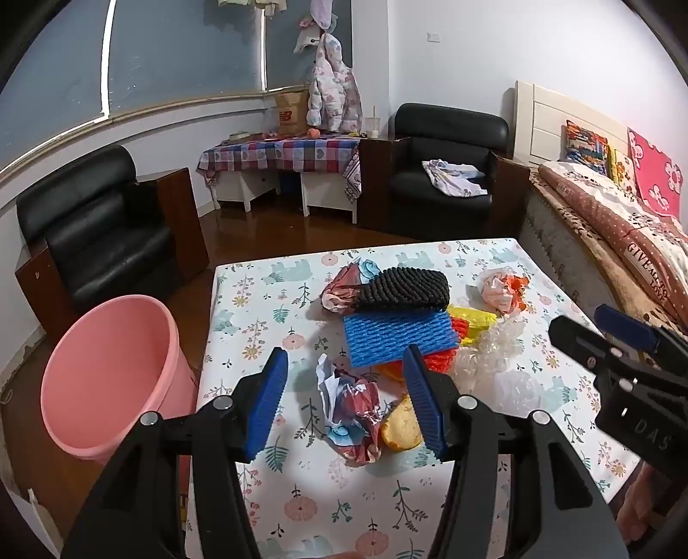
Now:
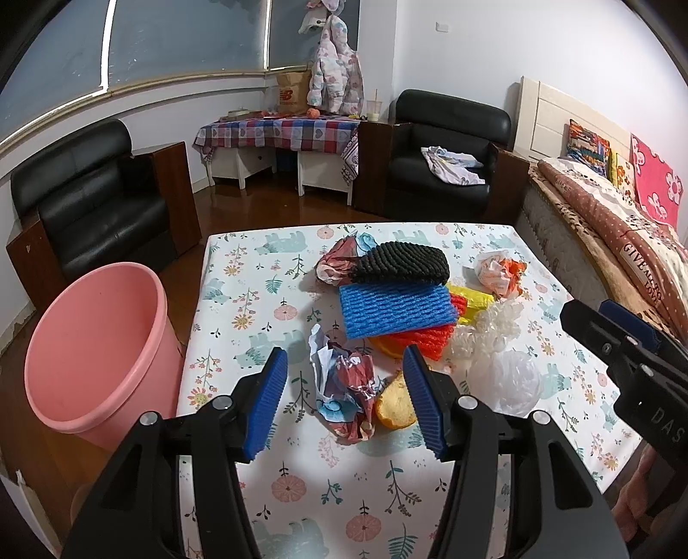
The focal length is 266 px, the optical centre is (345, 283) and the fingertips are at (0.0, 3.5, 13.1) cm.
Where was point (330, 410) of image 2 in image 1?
[338, 435]
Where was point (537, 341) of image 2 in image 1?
[541, 355]
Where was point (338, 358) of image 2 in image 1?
[345, 386]
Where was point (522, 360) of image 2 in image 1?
[522, 380]
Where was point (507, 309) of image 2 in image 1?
[509, 327]
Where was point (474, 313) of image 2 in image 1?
[477, 334]
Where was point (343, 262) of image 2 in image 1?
[347, 290]
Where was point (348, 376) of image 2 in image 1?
[354, 403]
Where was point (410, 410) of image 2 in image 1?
[415, 430]
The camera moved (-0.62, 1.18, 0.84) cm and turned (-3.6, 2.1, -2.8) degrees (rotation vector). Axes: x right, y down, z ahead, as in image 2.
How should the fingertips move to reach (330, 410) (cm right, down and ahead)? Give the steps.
Match in image 1: (338, 435)
Lens distortion: too large to triangulate
Depth by eye ~ 18.0 cm
Right of the camera ~ -1.1 cm
Down from the camera ~ 9.4 cm
Offset = (right, down, depth) - fingertips = (-1.1, 9.4, 18.0) - (0.0, 3.5, 13.1) = (-1.1, 5.9, 4.9) cm
Is that point where the fingertips would close? no
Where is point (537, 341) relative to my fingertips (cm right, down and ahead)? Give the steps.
Match in image 1: (541, 355)
Lens distortion: too large to triangulate
Depth by eye ~ 24.0 cm
Right of the camera ~ 22.0 cm
Down from the camera ~ 6.7 cm
Offset = (right, down, depth) - fingertips = (22.0, 6.7, 24.0) - (0.0, 3.5, 13.1) = (22.0, 3.2, 10.9) cm
Is that point where the fingertips would close? no
